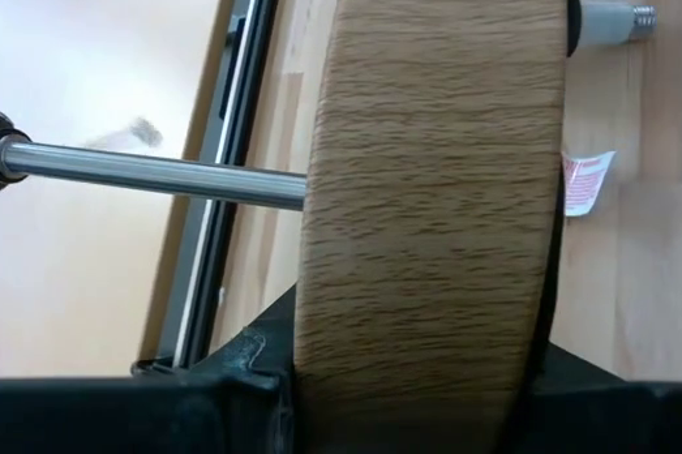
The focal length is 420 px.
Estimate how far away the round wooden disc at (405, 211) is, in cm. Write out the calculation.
Real size: about 3.8 cm
Opposite edges: (306, 204), (552, 223)
Size in the image = sqrt((552 - 306)^2 + (223 - 204)^2) = 247 px
Distance from the camera = focal length * real size / size in the image = 420 * 3.8 / 247 = 6.5 cm
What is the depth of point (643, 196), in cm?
33.4
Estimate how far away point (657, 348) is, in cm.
31.1
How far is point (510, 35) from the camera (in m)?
0.07
